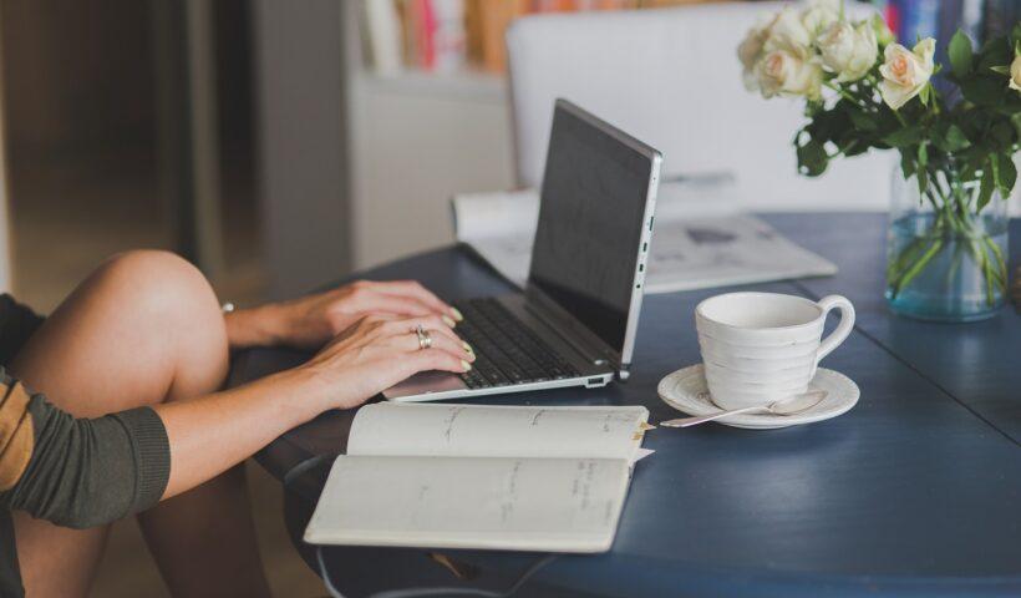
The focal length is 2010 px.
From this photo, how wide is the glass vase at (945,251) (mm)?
It's about 103 millimeters across.
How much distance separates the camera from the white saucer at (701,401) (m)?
It's about 1.513 meters away.
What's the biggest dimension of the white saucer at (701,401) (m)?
About 0.149 meters, I think.
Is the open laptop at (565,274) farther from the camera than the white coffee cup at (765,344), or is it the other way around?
It would be the open laptop.
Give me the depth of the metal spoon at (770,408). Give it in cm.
I'd say 148.3 centimeters.
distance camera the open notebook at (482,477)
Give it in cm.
About 137.1 centimeters from the camera.
